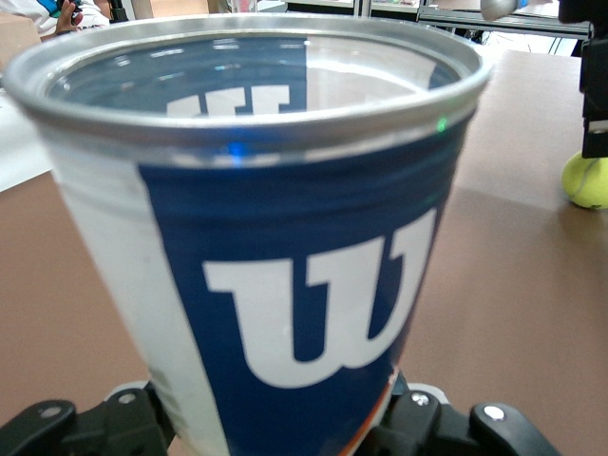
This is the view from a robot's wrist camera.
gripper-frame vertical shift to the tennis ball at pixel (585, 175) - 10.1 cm up
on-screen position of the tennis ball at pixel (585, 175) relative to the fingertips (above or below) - above
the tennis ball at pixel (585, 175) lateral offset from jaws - 28.6 cm to the right
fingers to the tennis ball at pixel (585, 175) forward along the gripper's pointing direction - 20.7 cm
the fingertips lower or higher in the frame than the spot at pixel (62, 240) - lower
